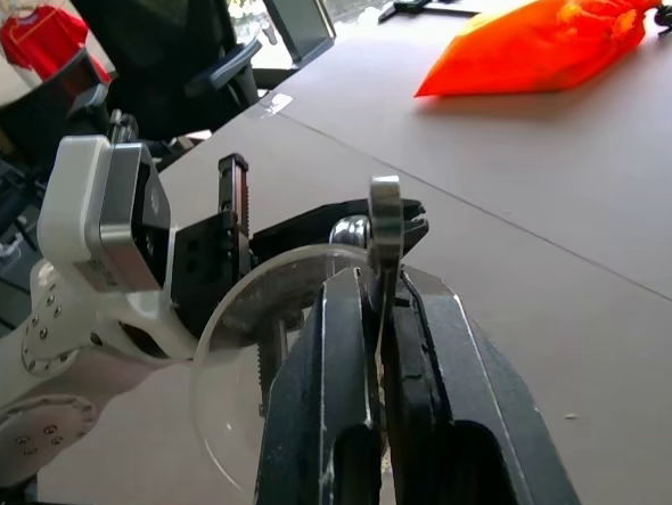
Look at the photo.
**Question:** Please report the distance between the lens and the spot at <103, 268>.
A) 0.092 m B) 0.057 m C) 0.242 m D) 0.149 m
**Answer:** D

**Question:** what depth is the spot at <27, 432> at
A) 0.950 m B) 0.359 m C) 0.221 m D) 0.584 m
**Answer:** C

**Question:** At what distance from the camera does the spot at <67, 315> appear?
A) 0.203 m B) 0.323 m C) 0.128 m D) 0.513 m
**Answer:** A

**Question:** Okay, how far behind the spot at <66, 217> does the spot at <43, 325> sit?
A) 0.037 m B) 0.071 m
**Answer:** B

